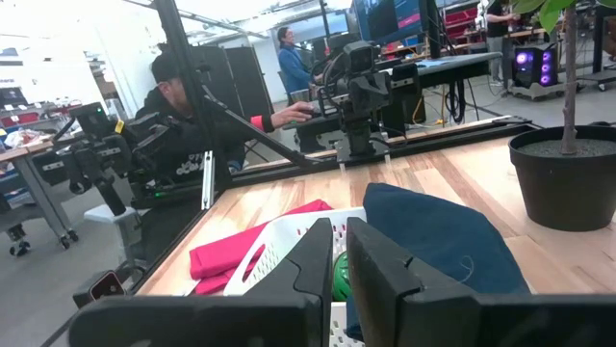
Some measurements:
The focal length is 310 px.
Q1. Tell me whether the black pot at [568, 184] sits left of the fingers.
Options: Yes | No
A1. No

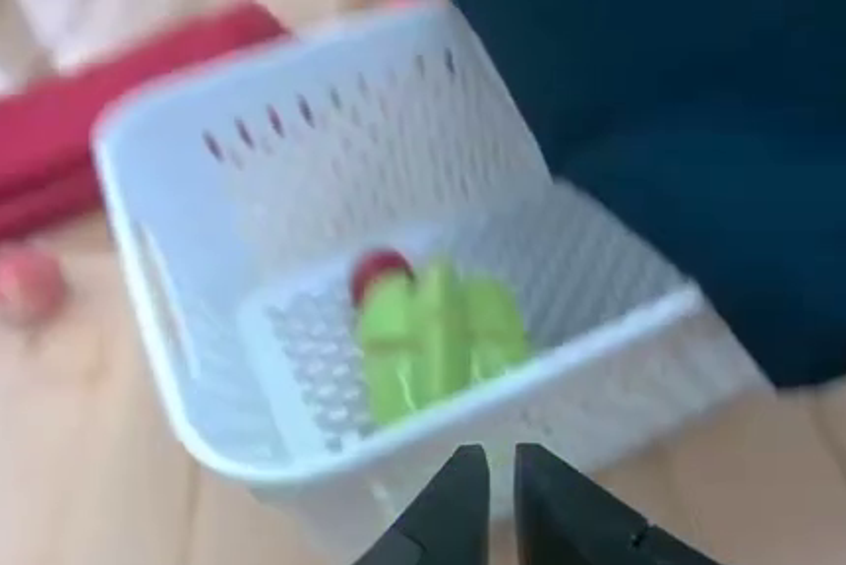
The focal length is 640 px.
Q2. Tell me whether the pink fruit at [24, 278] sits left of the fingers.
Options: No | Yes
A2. Yes

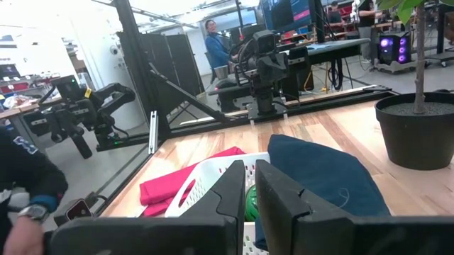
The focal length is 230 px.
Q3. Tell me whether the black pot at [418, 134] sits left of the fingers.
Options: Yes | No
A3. No

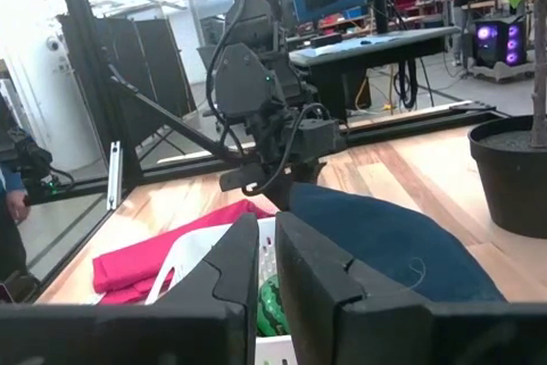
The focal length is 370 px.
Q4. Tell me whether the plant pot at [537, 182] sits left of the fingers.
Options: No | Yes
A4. No

